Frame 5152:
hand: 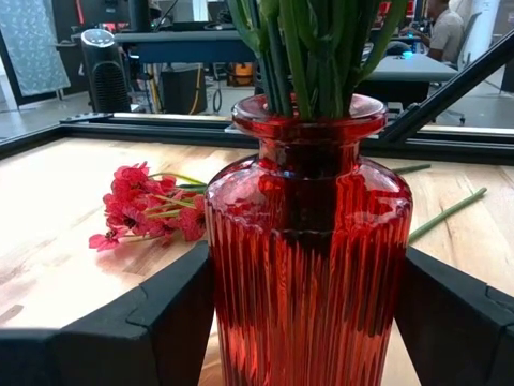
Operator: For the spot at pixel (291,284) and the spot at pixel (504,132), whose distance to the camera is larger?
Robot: the spot at pixel (504,132)
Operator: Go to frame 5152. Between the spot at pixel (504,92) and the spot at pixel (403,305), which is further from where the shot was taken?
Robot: the spot at pixel (504,92)
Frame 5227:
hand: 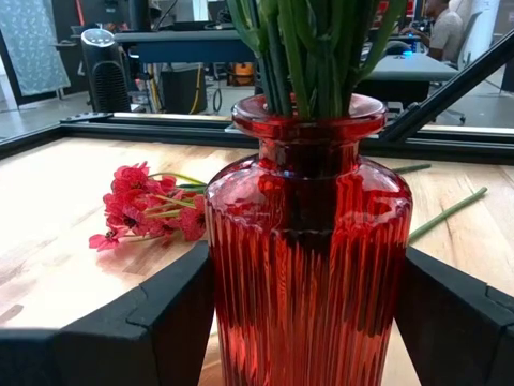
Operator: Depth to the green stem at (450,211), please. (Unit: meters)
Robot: 0.291 m
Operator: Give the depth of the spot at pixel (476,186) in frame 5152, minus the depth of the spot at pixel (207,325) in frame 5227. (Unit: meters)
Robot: 0.245 m
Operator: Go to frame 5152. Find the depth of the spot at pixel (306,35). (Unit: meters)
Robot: 0.070 m
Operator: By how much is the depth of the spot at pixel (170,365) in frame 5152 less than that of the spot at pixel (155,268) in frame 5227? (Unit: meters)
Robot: 0.171 m
